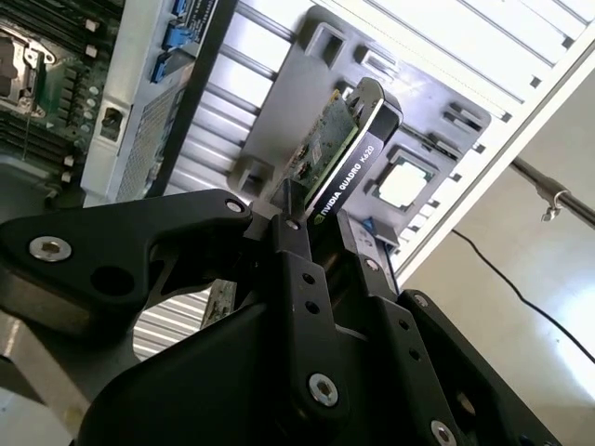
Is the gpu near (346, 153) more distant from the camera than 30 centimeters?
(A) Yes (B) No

B

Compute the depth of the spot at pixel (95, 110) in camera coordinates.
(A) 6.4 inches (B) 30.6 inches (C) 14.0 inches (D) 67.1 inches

C

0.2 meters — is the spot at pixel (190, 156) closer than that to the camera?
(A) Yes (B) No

B

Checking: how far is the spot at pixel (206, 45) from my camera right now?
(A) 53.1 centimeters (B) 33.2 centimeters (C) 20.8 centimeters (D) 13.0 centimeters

B

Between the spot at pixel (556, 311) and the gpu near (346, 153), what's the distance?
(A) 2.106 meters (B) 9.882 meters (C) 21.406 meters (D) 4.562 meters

A

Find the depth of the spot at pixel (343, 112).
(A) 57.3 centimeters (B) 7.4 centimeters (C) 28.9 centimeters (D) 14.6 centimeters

D

